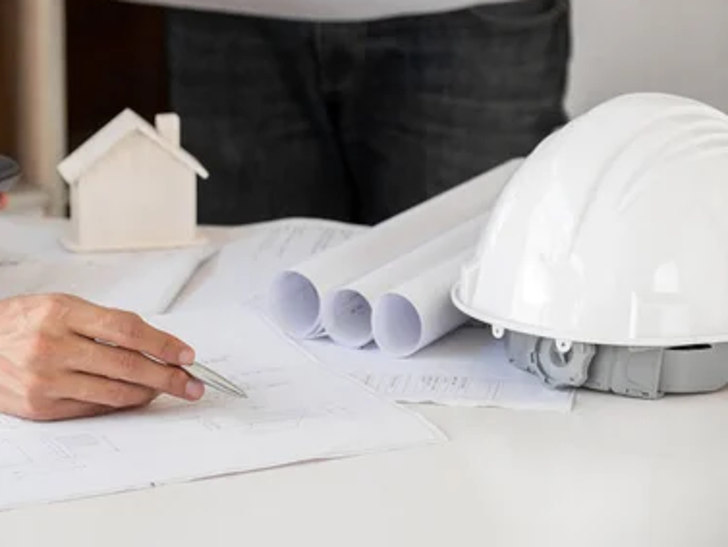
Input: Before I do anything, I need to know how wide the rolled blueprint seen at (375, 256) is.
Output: About 0.04 metres
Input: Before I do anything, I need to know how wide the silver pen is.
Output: About 0.01 metres
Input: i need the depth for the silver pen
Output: About 1.89 metres
